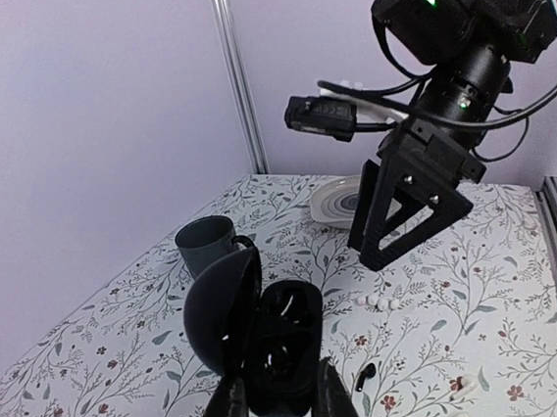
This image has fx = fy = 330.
<question>I want to know how far pixel x=257, y=42 is from the camera. Use inches. Roughly is fine. Just the number.</question>
<answer>30</answer>
<question>Where along the depth axis is pixel x=493, y=265, counting from the camera in inches? Roughly is fine. Just the number.</question>
<answer>16</answer>
<question>Find the depth of pixel x=133, y=89. Use inches. Roughly is fine. Just the number.</question>
<answer>23</answer>
<question>What's farther from the viewpoint: pixel x=471, y=57 or pixel x=406, y=270?</question>
<answer>pixel x=406, y=270</answer>
<question>distance from pixel x=471, y=57 to pixel x=257, y=42 in inches? Roughly is fine. Just the number.</question>
<answer>27</answer>
<question>What's the as-the-crow-flies distance from pixel x=133, y=89 to pixel x=36, y=106 in inches? Roughly is fine. Just the number.</question>
<answer>8</answer>
<question>what's the real distance pixel x=406, y=270 to pixel x=493, y=265
Use inches. Roughly is fine. Just the number.</question>
<answer>5</answer>
